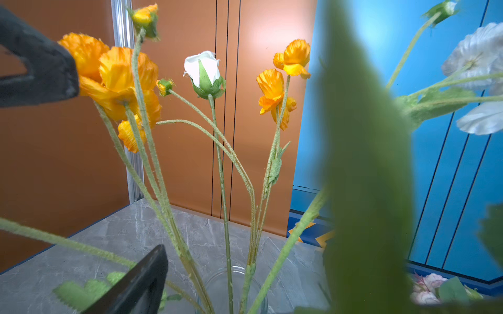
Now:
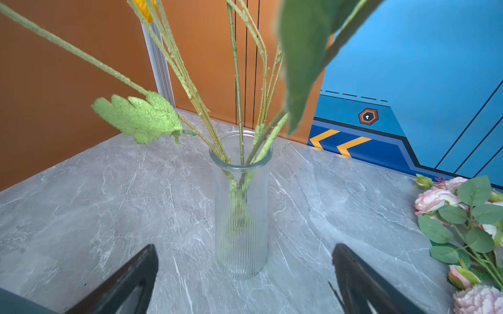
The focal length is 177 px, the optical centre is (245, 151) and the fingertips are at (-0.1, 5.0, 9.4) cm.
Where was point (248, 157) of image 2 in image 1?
[239, 307]
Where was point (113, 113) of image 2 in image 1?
[81, 297]
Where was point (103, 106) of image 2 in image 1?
[71, 289]
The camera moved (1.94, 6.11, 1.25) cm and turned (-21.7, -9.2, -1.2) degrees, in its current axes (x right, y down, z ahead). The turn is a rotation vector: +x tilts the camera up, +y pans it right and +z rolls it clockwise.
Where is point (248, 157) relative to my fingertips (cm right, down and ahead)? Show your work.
Match in image 1: (239, 307)
Lens distortion: small, but non-square pixels can throw off triangulation
Depth ≈ 19.4 cm
Right of the camera = (x - centre x) × depth / focal length = (248 - 245) × 19.4 / 177 = 0.3 cm
Down from the camera = (y - centre y) × depth / focal length = (157 - 151) × 19.4 / 177 = 0.7 cm
Offset = (right, down, depth) - fingertips = (0.3, 0.7, 19.4) - (-0.1, 5.0, 9.4) = (0.4, -4.3, 10.0) cm
Between the fingers? no
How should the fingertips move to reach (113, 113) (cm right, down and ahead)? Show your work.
Match in image 1: (81, 297)
Lens distortion: small, but non-square pixels can throw off triangulation
Depth ≈ 13.4 cm
Right of the camera ≈ -10.0 cm
Down from the camera ≈ -2.7 cm
Offset = (right, down, depth) - fingertips = (-10.0, -2.7, 13.4) - (-0.1, 5.0, 9.4) = (-9.9, -7.7, 4.0) cm
Between the fingers? no
